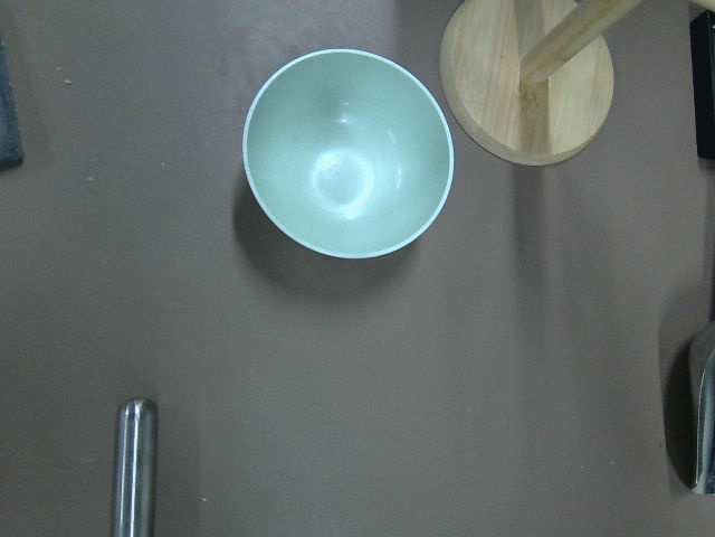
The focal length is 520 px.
Question: What's the z-distance of the surface at (502,483) from the camera? Roughly is fine. Don't use digits.
Answer: Three hundred seventy-six millimetres.

Question: Work out how far the surface at (283,344) is from the camera's viewpoint. Roughly is fine. Don't use digits.
Answer: Three hundred fifty-four millimetres.

Question: Find the depth of the surface at (397,465). Roughly is fine. Don't use digits.
Answer: Three hundred sixty-one millimetres.

